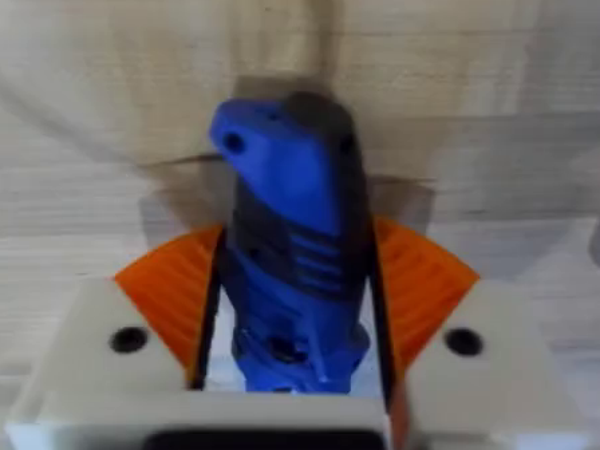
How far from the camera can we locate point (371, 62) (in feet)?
0.555

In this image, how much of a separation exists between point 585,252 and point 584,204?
2.7 centimetres

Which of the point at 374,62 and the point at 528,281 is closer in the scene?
the point at 374,62

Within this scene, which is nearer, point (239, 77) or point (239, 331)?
point (239, 77)

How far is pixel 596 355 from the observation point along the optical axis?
0.868ft

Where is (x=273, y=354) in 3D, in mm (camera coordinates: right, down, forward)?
(-11, 51, 196)

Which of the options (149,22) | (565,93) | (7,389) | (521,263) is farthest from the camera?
(7,389)

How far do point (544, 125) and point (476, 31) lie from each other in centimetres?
4.8

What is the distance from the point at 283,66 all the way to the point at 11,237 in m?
0.134

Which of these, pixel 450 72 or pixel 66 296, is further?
pixel 66 296

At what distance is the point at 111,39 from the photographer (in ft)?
0.522

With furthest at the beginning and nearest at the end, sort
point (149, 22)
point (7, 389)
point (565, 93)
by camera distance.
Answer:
point (7, 389) > point (565, 93) > point (149, 22)

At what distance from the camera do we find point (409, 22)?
163mm

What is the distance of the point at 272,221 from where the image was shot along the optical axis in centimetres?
17.6

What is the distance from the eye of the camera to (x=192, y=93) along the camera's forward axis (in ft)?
0.562

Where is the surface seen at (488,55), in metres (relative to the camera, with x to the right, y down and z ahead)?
(0.065, -0.059, 0.171)

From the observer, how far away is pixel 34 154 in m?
0.181

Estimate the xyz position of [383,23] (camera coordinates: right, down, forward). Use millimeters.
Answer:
(28, -67, 162)

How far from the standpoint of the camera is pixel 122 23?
157mm

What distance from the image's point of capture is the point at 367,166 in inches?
7.57

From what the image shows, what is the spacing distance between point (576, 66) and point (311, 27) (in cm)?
9.5

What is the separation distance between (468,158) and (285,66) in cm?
8.0
